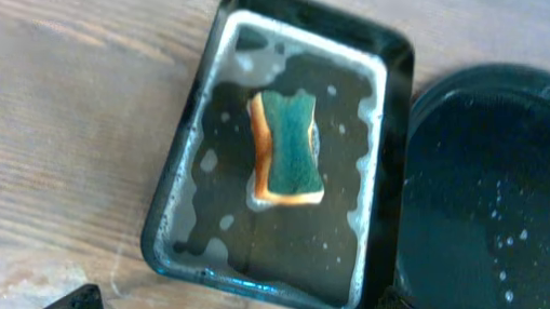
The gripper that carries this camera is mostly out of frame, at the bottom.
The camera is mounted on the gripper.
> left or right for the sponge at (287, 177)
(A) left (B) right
(B)
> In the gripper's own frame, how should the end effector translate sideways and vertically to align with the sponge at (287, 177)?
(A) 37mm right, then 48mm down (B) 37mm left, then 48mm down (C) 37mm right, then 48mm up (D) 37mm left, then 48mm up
(A)
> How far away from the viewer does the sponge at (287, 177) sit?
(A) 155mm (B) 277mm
(B)
